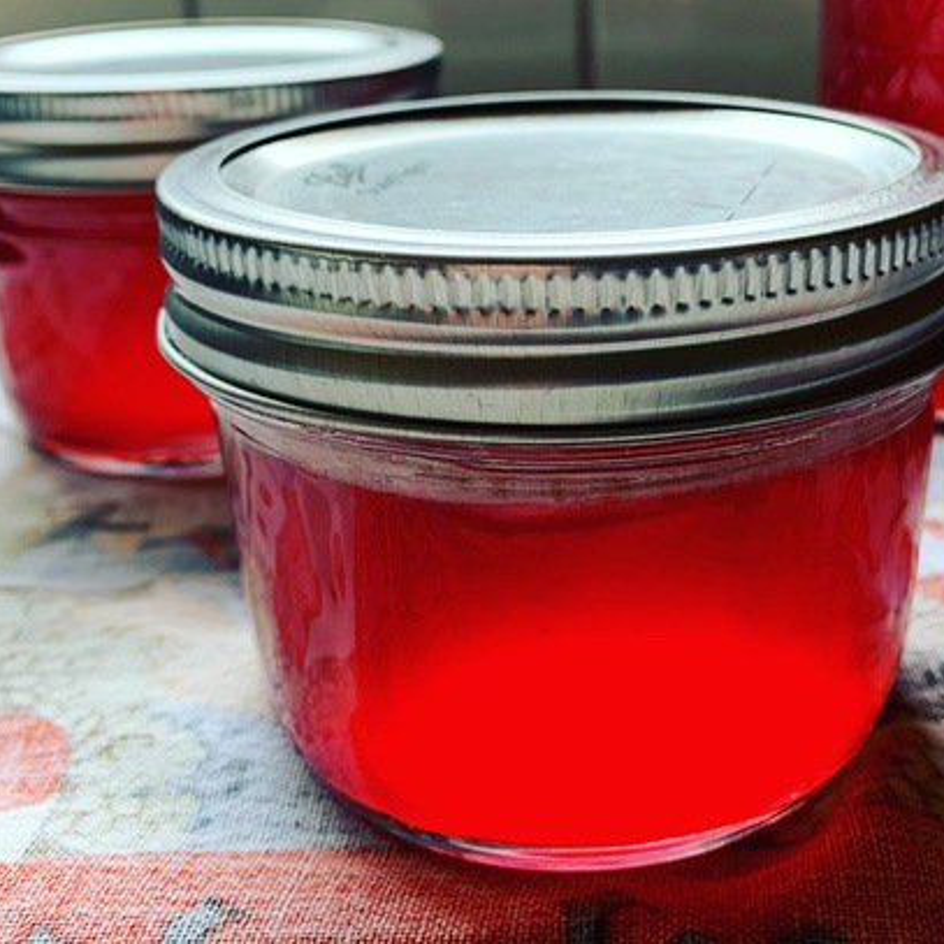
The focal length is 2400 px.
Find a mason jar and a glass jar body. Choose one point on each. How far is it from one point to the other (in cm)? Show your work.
Mason jar: pixel (571, 448), depth ≈ 25.0 cm
Glass jar body: pixel (581, 618), depth ≈ 25.8 cm
Offset in the image plane ≈ 1.9 cm
Depth offset = 25.8 - 25.0 = 0.8 cm
Total distance = √(offset in the image plane² + depth offset²) = √(1.9² + 0.8²) = 2.1 cm
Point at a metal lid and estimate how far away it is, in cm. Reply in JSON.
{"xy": [569, 260], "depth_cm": 24.6}
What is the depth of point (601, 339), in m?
0.248
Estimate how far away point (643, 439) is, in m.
0.250
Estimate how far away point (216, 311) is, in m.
0.267
